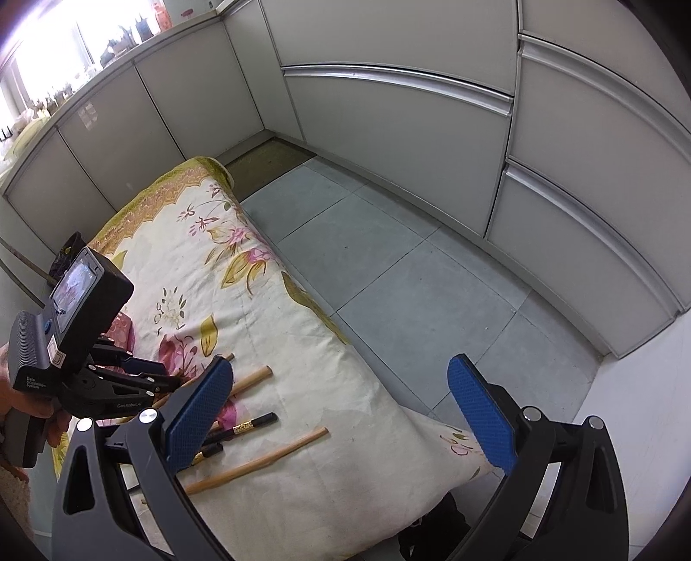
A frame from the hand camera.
So how far away from us is pixel x=428, y=427 in this picture? (Unit: inches) Format: JSON
Answer: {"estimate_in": 8.7}
Camera-to-pixel x=486, y=115 range? (Unit: inches) Format: JSON
Answer: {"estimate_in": 12.5}
Distance of pixel x=408, y=429 from the lens? (Unit: inches) Format: JSON
Answer: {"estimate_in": 6.9}
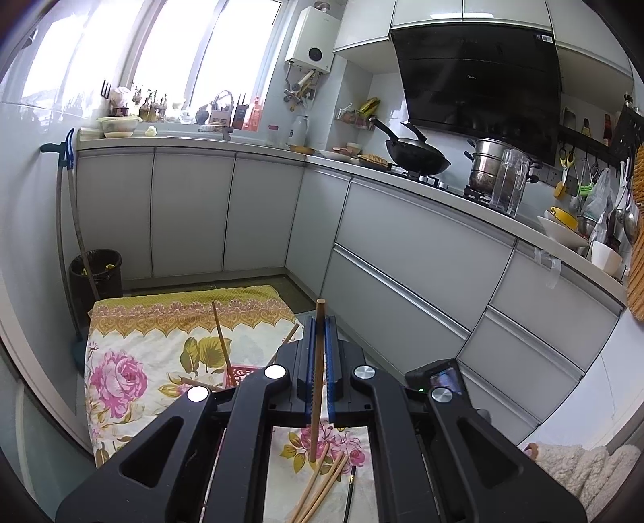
So how far away from us is pixel x=341, y=265 in this picture? (Unit: inches) Format: JSON
Answer: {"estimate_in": 45.5}
Camera-to-pixel x=350, y=166 range? (Unit: inches) Format: JSON
Answer: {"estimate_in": 40.0}
Distance of pixel x=143, y=386 from the lens? (Unit: inches) Format: JSON
Answer: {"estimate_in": 14.5}
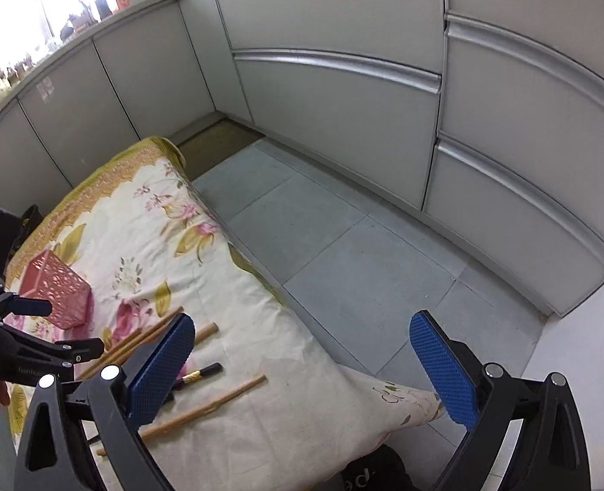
So how far away from us is pixel x=326, y=298 in this picture? (Unit: inches) Format: JSON
Answer: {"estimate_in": 23.4}
Camera-to-pixel x=304, y=106 range? (Unit: inches) Format: JSON
Answer: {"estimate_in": 26.2}
Distance of pixel x=188, y=36 from the lens? (Unit: inches) Format: JSON
Answer: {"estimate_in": 33.0}
